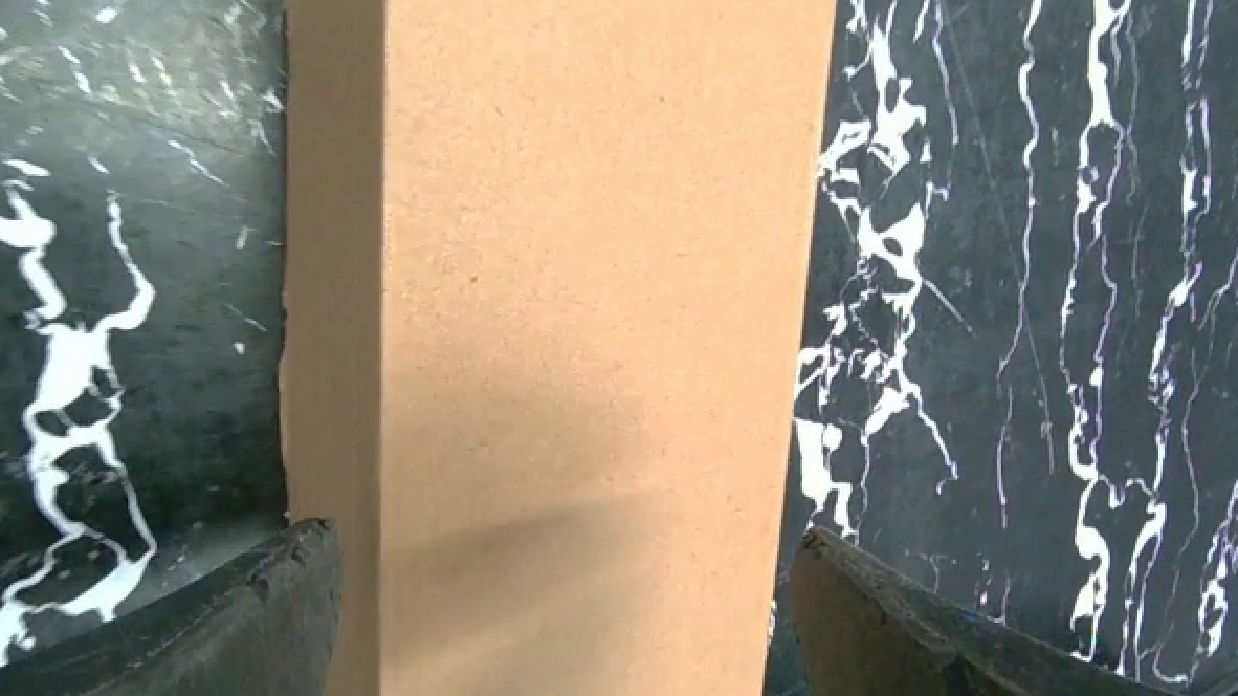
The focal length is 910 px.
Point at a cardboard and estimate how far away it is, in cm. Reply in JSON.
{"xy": [558, 74], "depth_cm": 14.9}
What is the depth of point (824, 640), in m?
0.133
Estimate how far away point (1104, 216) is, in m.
0.318
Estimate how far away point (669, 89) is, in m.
0.160
